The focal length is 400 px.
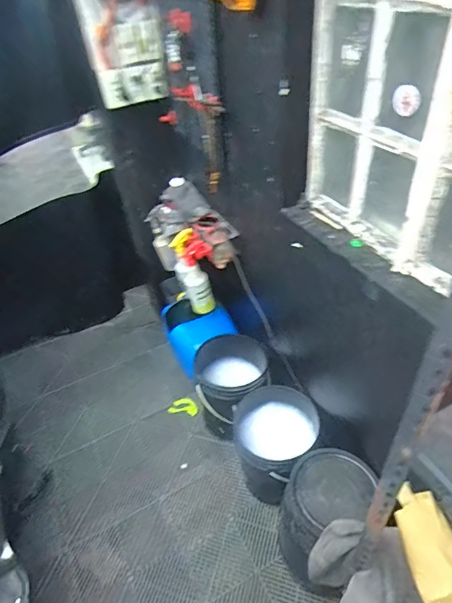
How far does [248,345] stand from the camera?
5.731 feet

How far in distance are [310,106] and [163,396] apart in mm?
1446

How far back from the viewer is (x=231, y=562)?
1.384 m

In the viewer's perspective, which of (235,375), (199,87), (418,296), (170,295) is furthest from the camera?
(170,295)

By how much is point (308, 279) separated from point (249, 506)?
892 millimetres

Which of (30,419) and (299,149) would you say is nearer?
(299,149)

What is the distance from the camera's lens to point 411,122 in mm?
755

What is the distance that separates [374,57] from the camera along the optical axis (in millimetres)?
757

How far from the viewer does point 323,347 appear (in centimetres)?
138.6

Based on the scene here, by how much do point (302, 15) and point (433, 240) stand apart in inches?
21.42

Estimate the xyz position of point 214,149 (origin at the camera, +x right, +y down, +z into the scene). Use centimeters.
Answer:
(-3.8, -48.7, 126.7)

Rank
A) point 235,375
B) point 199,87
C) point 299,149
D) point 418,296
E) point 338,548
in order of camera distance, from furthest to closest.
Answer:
point 235,375 > point 199,87 > point 299,149 > point 418,296 > point 338,548

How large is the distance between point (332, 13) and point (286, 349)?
101.7 cm

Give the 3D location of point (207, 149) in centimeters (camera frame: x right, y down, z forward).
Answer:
(-6.1, -49.5, 128.8)

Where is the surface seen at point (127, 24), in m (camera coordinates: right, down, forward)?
(-0.328, -0.924, 1.319)

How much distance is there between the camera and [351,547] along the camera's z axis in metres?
0.693

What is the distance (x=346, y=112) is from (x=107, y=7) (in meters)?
0.899

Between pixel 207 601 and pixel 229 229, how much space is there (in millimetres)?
1270

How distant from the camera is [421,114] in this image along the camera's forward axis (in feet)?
2.402

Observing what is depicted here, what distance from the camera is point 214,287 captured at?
1.584 m

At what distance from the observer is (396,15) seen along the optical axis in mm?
684

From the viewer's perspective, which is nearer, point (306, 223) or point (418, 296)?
point (418, 296)
